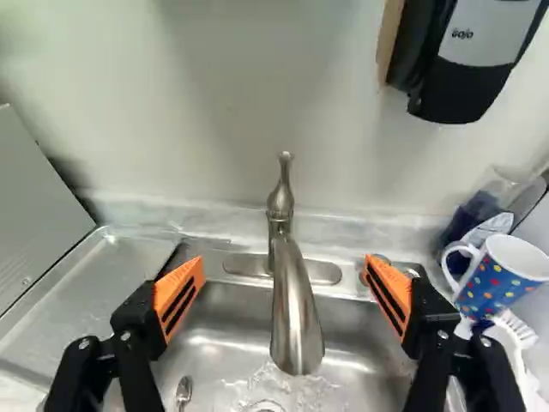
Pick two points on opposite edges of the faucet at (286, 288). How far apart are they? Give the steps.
True span: about 23.7 cm
Opposite edges: (270, 194), (301, 374)
Span in pixels = sqrt((301 - 270)^2 + (374 - 194)^2) = 183 px
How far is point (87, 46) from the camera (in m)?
0.317
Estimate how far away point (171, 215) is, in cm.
51.1
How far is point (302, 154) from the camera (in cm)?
39.0
